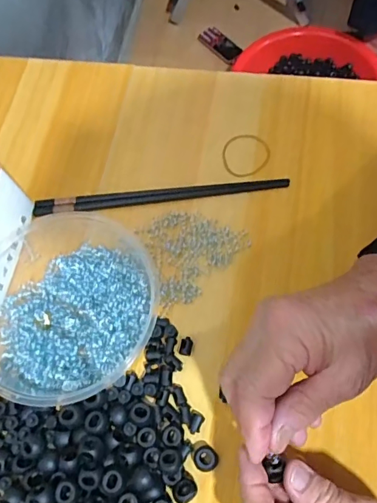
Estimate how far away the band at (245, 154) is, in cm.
43.5
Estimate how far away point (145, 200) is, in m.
0.412
